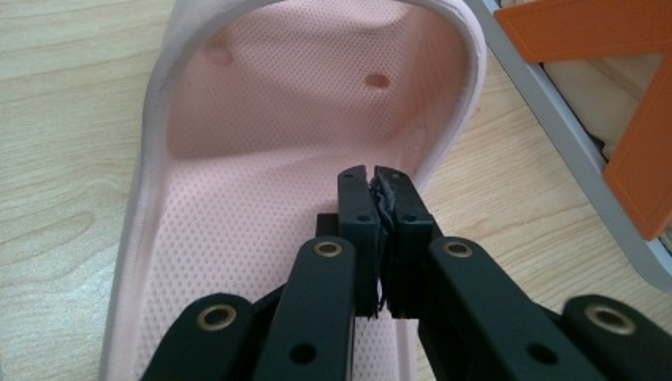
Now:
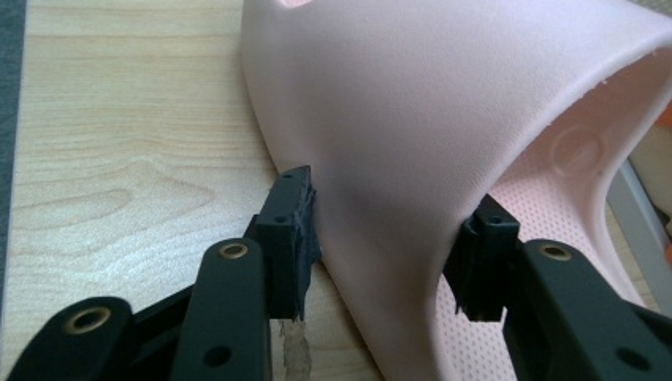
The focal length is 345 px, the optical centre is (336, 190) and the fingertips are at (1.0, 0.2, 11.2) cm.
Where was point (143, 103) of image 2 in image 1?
[89, 130]
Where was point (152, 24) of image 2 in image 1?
[83, 53]
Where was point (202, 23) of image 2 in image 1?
[131, 43]
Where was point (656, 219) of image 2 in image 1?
[591, 144]
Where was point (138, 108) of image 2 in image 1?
[85, 136]
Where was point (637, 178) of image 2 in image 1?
[566, 103]
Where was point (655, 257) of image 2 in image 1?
[596, 181]
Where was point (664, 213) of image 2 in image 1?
[598, 139]
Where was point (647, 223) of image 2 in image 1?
[584, 149]
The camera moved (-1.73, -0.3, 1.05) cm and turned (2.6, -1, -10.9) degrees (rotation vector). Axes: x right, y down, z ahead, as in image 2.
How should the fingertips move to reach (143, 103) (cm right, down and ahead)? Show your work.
In image 1: (89, 130)
Lens distortion: small
Without the rotation = (89, 130) rotated by (-2.6, 1, 10.9) degrees = (114, 103)
Parallax in x = 114 - 143 = -29 px
Pixels from centre = 114 - 336 = -222 px
Depth = (focal length * move right - pixels from centre * move ahead) / parallax = (345 * (-1.73) - (-222) * 1.05) / (-29) = (-596.85 - (-233.1)) / (-29) = -363.75 / (-29) = 12.5 cm
Right of the camera = (x - centre x) * depth / focal length = (143 - 336) * 12.5 / 345 = -7.0 cm
Down from the camera = (y - centre y) * depth / focal length = (103 - 190) * 12.5 / 345 = -3.2 cm
Offset = (right, down, depth) - fingertips = (-7.0, -3.2, 12.5) - (1.0, 0.2, 11.2) = (-8.0, -3.4, 1.3) cm
Between the fingers? no
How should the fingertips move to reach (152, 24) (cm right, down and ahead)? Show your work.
In image 1: (83, 53)
Lens distortion: small
Without the rotation = (83, 53) rotated by (-2.6, 1, 10.9) degrees = (125, 29)
Parallax in x = 125 - 152 = -27 px
Pixels from centre = 125 - 336 = -211 px
Depth = (focal length * move right - pixels from centre * move ahead) / parallax = (345 * (-1.73) - (-211) * 1.05) / (-27) = (-596.85 - (-221.55)) / (-27) = -375.3 / (-27) = 13.9 cm
Right of the camera = (x - centre x) * depth / focal length = (152 - 336) * 13.9 / 345 = -7.4 cm
Down from the camera = (y - centre y) * depth / focal length = (24 - 190) * 13.9 / 345 = -6.7 cm
Offset = (right, down, depth) - fingertips = (-7.4, -6.7, 13.9) - (1.0, 0.2, 11.2) = (-8.4, -6.9, 2.7) cm
Between the fingers? no
